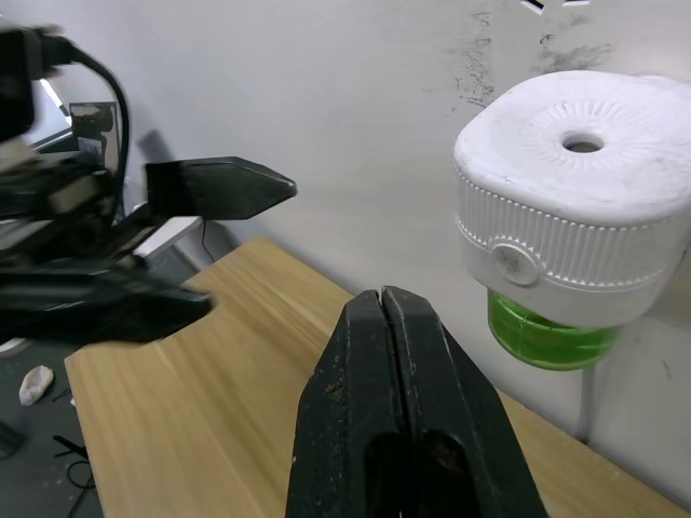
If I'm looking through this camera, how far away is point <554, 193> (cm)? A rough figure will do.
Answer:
10
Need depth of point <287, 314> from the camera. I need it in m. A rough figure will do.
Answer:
0.48
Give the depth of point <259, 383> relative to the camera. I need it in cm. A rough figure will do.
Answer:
42
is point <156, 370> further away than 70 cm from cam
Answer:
no
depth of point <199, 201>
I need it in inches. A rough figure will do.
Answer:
8
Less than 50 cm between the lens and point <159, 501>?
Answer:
yes
